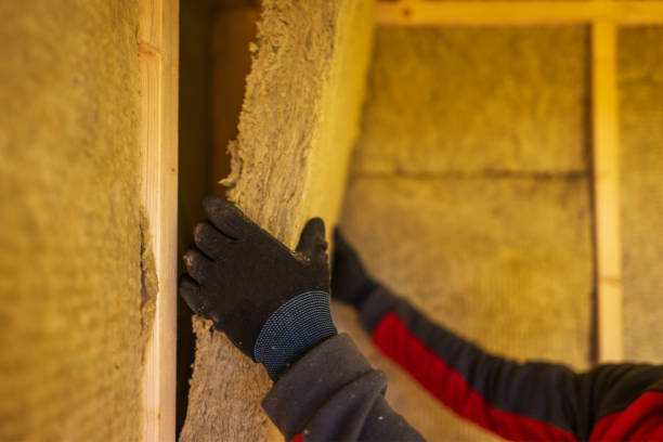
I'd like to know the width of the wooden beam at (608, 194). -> 45 mm
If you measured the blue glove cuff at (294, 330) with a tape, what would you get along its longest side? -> 105 mm
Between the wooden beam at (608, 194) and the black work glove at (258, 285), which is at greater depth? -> the wooden beam
